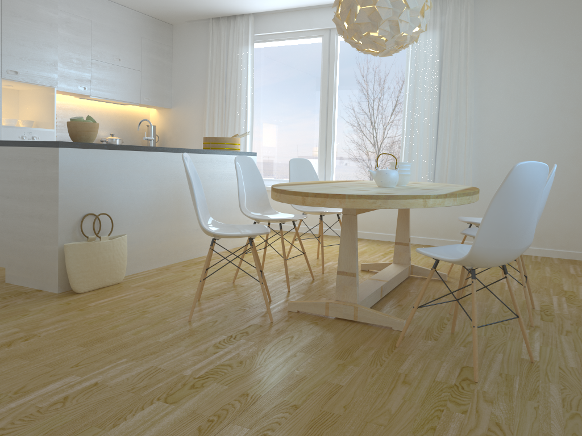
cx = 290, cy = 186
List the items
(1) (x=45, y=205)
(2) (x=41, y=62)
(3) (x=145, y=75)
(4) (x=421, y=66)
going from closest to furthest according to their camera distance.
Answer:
(1) (x=45, y=205) → (2) (x=41, y=62) → (4) (x=421, y=66) → (3) (x=145, y=75)

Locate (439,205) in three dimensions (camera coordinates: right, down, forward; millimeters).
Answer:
(753, 99, 2560)

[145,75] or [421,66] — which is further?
[145,75]

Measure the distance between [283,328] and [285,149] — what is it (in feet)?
12.9

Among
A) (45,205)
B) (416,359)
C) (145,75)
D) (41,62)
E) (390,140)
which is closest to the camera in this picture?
(416,359)

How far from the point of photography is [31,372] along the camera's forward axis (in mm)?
2002

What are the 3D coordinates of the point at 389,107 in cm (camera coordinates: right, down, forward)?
(112, -90, 574)

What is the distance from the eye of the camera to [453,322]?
2597 millimetres

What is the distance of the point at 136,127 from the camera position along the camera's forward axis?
22.9ft

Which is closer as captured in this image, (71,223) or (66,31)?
(71,223)

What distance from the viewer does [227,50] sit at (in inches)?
257

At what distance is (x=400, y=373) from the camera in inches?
82.4

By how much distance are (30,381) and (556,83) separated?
196 inches

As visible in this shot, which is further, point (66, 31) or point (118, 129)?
point (118, 129)

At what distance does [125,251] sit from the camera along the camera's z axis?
3474 millimetres

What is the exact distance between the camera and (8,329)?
248 cm

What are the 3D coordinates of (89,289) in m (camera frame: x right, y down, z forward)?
(-1.28, 0.66, 3.20)

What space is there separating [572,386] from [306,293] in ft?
5.44

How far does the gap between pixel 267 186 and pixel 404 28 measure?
3487mm

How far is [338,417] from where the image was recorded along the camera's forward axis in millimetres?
1718

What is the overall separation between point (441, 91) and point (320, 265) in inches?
94.1

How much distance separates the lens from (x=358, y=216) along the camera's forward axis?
5842 millimetres

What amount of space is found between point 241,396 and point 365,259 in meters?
2.83
